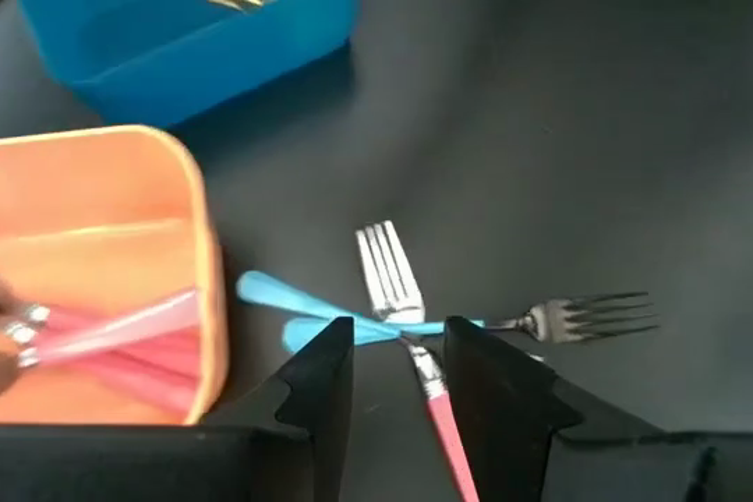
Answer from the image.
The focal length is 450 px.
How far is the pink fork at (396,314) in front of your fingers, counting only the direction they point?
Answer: 5.4 inches
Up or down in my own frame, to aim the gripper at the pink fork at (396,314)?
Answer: down
